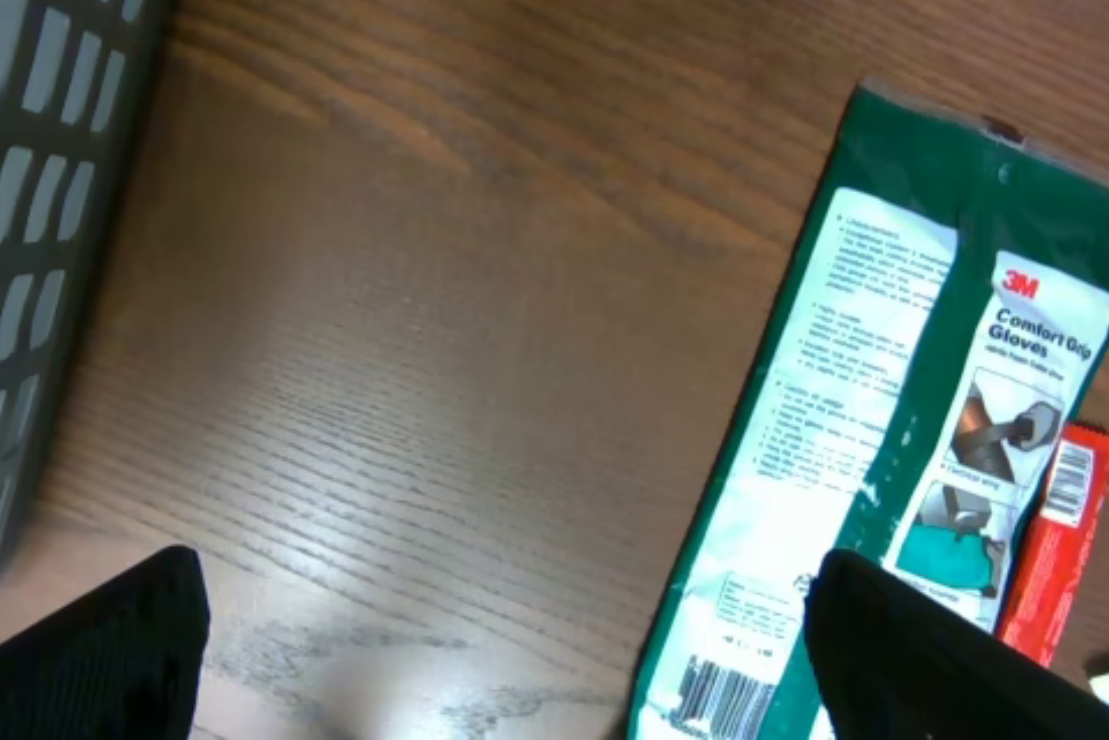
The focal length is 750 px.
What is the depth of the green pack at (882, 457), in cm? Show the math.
Actual size ≈ 12.2 cm
Opposite edges: (738, 403), (1025, 511)
Size in the image = √((1025 − 738)² + (511 − 403)²) = 307 px
Distance = focal length × actual size / size in the image = 750 × 12.2 / 307 = 29.8 cm
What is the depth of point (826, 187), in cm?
29.3
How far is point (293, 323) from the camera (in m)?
0.294
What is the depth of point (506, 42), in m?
0.288
